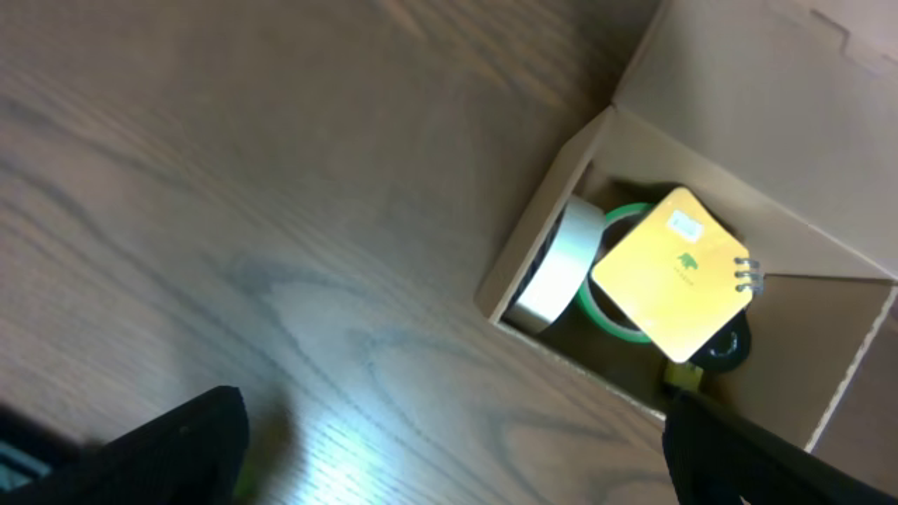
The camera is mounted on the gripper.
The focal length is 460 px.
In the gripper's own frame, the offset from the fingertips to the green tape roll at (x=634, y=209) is 0.116 m to the right, 0.030 m down and 0.200 m forward.
